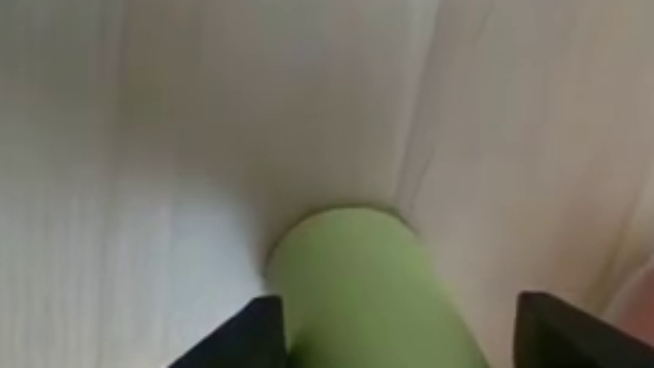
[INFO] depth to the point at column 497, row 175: 142mm
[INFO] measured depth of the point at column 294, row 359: 107mm
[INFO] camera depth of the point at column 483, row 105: 136mm
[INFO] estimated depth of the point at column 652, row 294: 152mm
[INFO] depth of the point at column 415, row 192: 140mm
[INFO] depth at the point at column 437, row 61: 131mm
